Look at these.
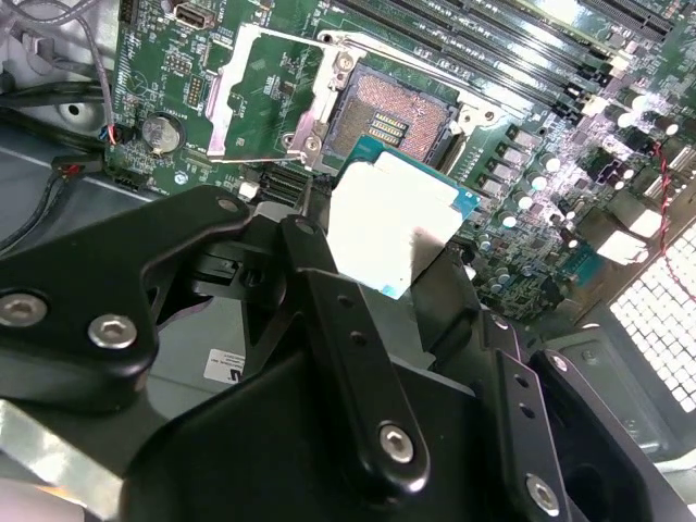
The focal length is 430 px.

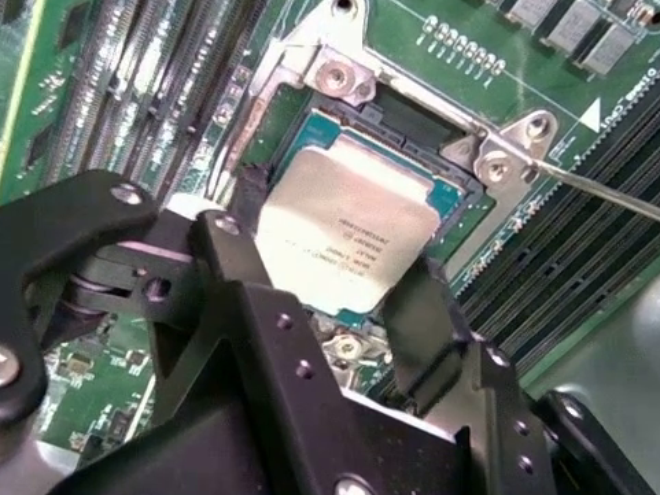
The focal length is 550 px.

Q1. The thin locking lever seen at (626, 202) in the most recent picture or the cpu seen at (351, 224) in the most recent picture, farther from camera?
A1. The cpu

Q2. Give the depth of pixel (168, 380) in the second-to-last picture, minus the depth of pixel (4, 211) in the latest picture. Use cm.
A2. 9.0 centimetres

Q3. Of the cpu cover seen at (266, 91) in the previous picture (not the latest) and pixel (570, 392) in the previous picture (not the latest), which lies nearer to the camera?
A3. Pixel (570, 392) in the previous picture (not the latest)

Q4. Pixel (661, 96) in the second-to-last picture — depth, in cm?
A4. 22.4 centimetres

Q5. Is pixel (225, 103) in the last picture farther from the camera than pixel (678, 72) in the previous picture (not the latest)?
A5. No

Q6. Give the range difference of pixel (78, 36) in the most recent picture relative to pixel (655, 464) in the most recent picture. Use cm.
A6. -3.1 centimetres

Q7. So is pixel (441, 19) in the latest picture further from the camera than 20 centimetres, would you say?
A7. No

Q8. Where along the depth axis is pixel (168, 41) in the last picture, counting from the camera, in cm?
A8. 12.2 centimetres

